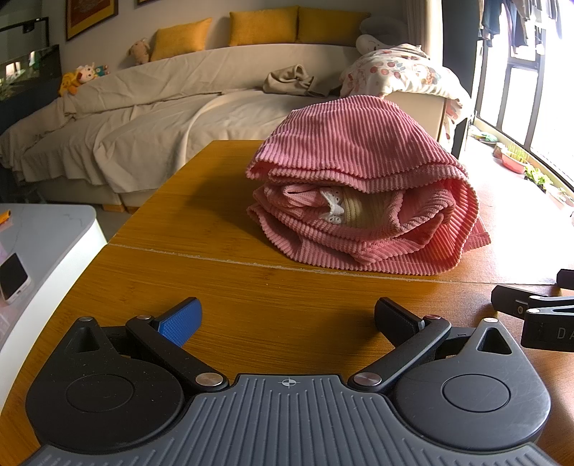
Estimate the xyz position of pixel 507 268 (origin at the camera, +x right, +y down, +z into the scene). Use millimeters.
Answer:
(195, 28, 178)

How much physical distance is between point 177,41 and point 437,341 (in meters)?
1.86

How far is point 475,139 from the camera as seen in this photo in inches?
97.33

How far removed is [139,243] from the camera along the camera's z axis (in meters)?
0.21

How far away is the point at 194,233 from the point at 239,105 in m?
0.87

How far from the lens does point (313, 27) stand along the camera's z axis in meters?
1.12

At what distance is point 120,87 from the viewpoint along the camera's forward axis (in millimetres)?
1325

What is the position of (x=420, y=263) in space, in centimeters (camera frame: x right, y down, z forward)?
(9.8, 1.9, 18.0)

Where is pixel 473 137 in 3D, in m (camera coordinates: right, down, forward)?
(2.259, -1.214, 2.532)

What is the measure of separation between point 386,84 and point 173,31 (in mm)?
1470

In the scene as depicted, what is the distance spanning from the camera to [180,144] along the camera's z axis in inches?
33.29

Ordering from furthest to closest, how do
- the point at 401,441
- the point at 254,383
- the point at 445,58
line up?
1. the point at 445,58
2. the point at 254,383
3. the point at 401,441

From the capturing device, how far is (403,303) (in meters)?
0.16

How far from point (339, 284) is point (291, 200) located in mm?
66

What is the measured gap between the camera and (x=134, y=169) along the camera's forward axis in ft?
3.09

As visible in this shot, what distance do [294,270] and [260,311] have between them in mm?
41

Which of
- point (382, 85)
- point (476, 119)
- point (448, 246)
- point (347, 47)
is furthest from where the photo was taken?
point (476, 119)

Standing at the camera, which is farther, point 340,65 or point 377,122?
point 340,65

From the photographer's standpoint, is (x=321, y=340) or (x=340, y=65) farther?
(x=340, y=65)

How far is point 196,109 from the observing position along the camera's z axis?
931mm

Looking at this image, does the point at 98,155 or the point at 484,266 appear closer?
the point at 484,266

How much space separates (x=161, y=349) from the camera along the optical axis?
75 millimetres
